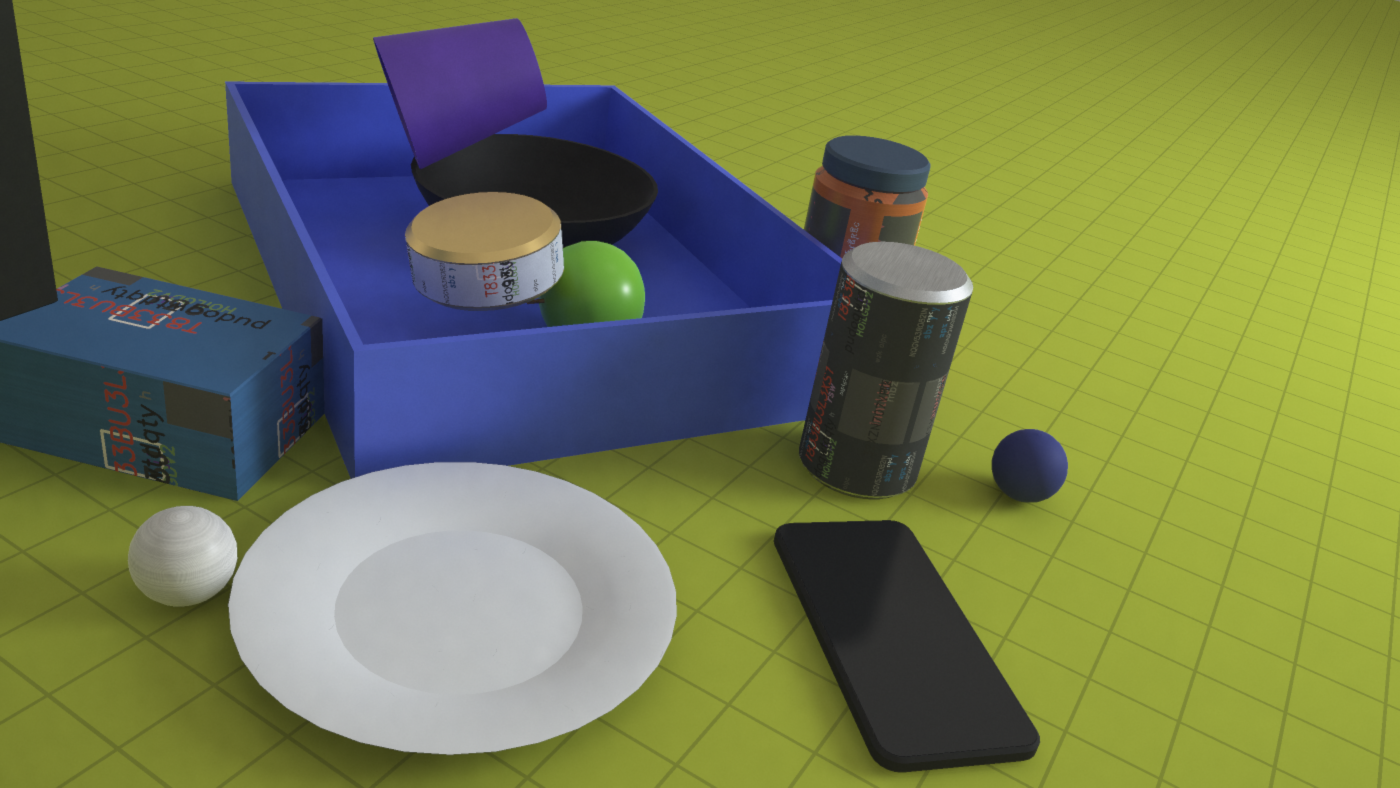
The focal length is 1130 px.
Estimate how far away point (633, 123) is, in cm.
89.7
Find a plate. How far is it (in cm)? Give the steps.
Position in the image: (452, 608)
Endpoints: (229, 608), (675, 608)
Size in the image = 675 − 229 = 446 px
Real size ≈ 17.6 cm
Depth = focal length × real size / size in the image = 1130 × 17.6 / 446 = 44.6 cm
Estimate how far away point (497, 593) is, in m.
0.48
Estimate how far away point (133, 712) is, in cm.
40.6
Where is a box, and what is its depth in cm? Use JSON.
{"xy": [161, 381], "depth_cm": 49.1}
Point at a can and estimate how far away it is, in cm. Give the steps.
Position in the image: (485, 251)
Endpoints: (409, 259), (561, 244)
Size in the image = √((561 − 409)² + (259 − 244)²) = 153 px
Real size ≈ 8.1 cm
Depth = focal length × real size / size in the image = 1130 × 8.1 / 153 = 59.8 cm
